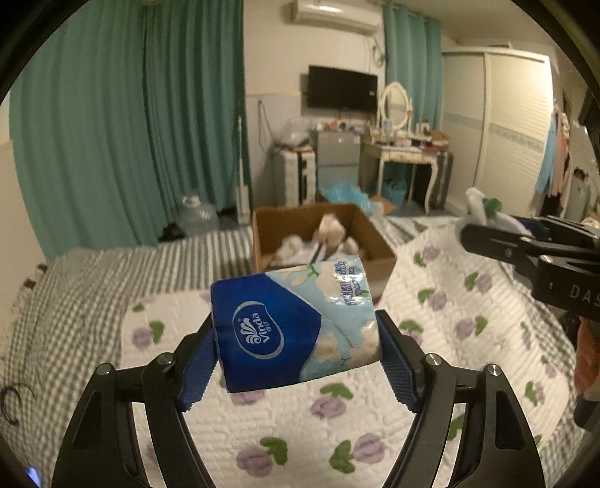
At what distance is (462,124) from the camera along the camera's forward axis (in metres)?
1.799

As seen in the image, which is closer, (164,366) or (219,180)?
(164,366)

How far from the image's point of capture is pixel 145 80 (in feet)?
4.174

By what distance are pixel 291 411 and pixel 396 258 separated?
10.75 inches

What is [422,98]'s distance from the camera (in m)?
1.876

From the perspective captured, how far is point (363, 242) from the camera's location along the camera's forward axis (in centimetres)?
45.3

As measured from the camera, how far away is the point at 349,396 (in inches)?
10.69

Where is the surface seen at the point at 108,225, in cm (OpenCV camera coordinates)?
(-110.0, -15.8, 101.4)

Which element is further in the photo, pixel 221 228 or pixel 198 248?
pixel 221 228

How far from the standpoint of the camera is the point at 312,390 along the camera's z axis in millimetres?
286

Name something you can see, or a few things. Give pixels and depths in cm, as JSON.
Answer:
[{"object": "quilt", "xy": [468, 300], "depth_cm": 36.4}, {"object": "box", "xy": [379, 240], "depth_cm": 39.9}, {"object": "tissue pack", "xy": [293, 322], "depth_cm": 9.4}]

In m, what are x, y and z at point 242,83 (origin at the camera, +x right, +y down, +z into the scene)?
(-0.495, -1.508, 1.624)

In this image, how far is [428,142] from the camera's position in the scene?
6.305 ft

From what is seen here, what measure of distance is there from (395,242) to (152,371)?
57.5 centimetres

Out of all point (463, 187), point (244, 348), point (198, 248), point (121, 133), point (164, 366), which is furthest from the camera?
point (463, 187)

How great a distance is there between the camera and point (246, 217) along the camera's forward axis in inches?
83.84

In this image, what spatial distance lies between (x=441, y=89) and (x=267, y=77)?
203.7 cm

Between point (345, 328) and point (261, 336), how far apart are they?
3.6 centimetres
